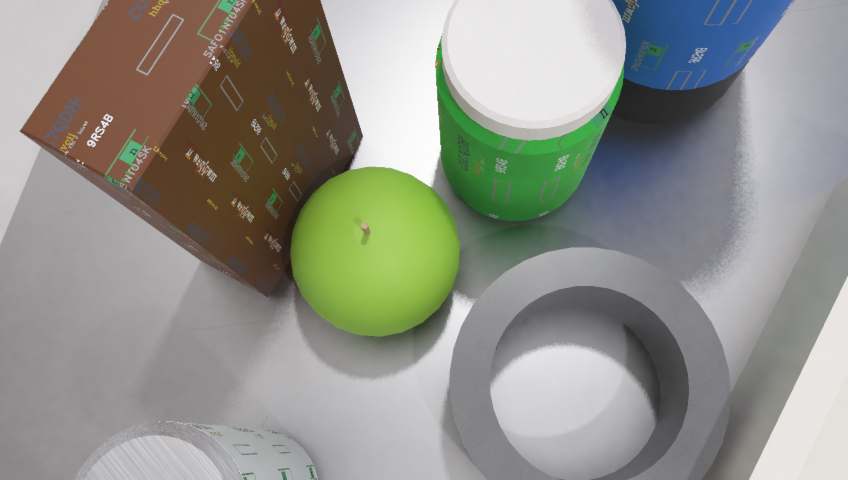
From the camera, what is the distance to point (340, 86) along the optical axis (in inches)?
13.40

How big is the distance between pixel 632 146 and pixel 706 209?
4.5 centimetres

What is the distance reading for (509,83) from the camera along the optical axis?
0.283m

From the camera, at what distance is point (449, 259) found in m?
0.340

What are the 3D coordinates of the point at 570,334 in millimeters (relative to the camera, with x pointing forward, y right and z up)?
(379, 65, -42)

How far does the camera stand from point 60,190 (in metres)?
0.405

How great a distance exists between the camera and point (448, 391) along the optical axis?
0.375 meters

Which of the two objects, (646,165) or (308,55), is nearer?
(308,55)

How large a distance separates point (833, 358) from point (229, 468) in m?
0.208

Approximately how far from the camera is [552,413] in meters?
0.371

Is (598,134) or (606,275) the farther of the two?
(606,275)

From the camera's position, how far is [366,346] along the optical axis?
0.382 m

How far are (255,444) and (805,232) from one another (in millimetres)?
260

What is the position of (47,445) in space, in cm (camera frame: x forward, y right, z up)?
(37.7, -16.7, -9.1)

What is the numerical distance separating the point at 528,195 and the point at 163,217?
0.504 feet

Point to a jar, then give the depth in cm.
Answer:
(525, 99), 28.2 cm

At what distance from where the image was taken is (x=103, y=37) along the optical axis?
0.237 m
